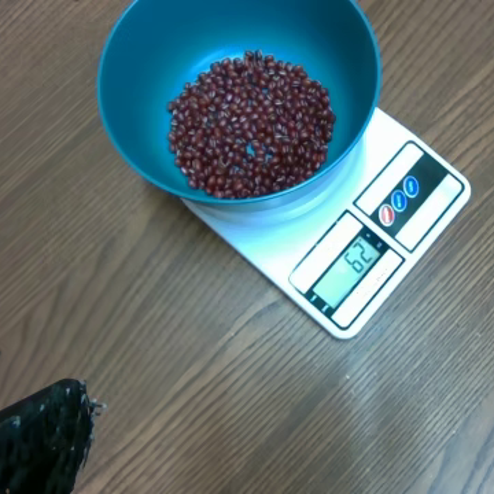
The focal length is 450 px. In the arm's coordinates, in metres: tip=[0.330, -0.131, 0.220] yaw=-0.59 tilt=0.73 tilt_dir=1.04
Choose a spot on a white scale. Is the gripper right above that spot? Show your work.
White scale: at (338, 242)
Spot straight below the gripper: (320, 383)
Gap right in the picture ≈ 0.012 m
Gap up in the picture ≈ 0.097 m
Picture right, in the arm's axes = (cos(yaw), sin(yaw)) = (cos(-0.59), sin(-0.59)) = (0.831, -0.556)
Picture up, in the arm's axes = (-sin(yaw), cos(yaw)) = (0.556, 0.831)
Move = gap right * picture right + gap up * picture up = 0.012 * (0.831, -0.556) + 0.097 * (0.556, 0.831) = (0.064, 0.074) m
Target = tip + move = (0.330, -0.131) + (0.064, 0.074) = (0.394, -0.057) m
Distance to move = sqrt(0.064^2 + 0.074^2) = 0.098 m
Lined up (within 0.02 m)? 0.098 >= 0.02, so no
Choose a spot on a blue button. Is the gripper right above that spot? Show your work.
Blue button: at (410, 184)
Spot straight below the gripper: (320, 383)
Gap right in the picture ≈ 0.065 m
Gap up in the picture ≈ 0.141 m
Picture right, in the arm's axes = (cos(yaw), sin(yaw)) = (cos(-0.59), sin(-0.59)) = (0.831, -0.556)
Picture up, in the arm's axes = (-sin(yaw), cos(yaw)) = (0.556, 0.831)
Move = gap right * picture right + gap up * picture up = 0.065 * (0.831, -0.556) + 0.141 * (0.556, 0.831) = (0.132, 0.081) m
Target = tip + move = (0.330, -0.131) + (0.132, 0.081) = (0.462, -0.050) m
Distance to move = sqrt(0.132^2 + 0.081^2) = 0.155 m
Lined up (within 0.02 m)? 0.155 >= 0.02, so no
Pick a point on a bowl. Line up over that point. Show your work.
Bowl: at (173, 36)
Spot straight below the gripper: (320, 383)
Gap right in the picture ≈ -0.100 m
Gap up in the picture ≈ 0.227 m
Picture right, in the arm's axes = (cos(yaw), sin(yaw)) = (cos(-0.59), sin(-0.59)) = (0.831, -0.556)
Picture up, in the arm's axes = (-sin(yaw), cos(yaw)) = (0.556, 0.831)
Move = gap right * picture right + gap up * picture up = -0.100 * (0.831, -0.556) + 0.227 * (0.556, 0.831) = (0.043, 0.244) m
Target = tip + move = (0.330, -0.131) + (0.043, 0.244) = (0.373, 0.113) m
Distance to move = sqrt(0.043^2 + 0.244^2) = 0.248 m
Already lined up (within 0.02 m)? 0.248 >= 0.02, so no
